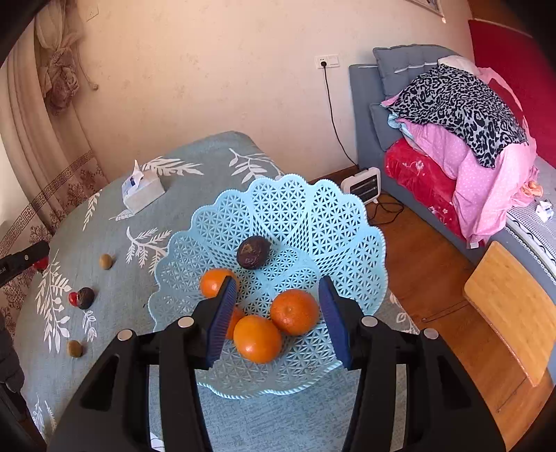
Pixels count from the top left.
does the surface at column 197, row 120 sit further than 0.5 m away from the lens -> yes
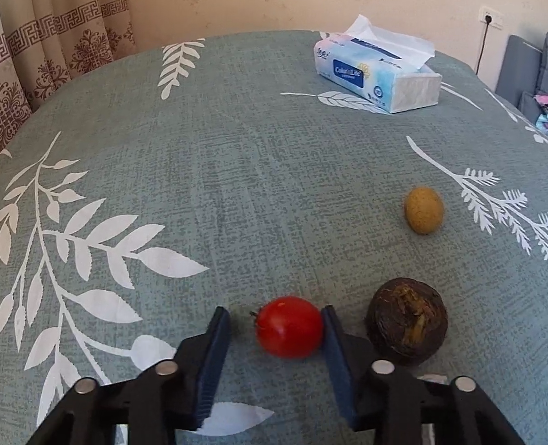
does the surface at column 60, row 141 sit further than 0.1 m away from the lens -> yes
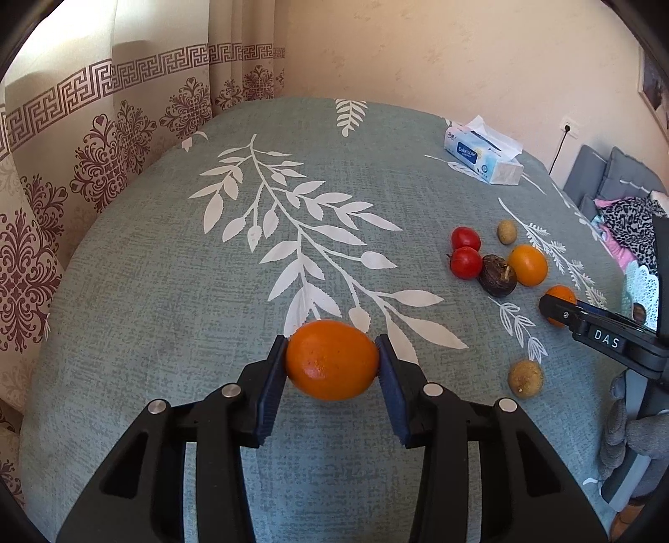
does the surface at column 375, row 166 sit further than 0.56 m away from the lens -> no
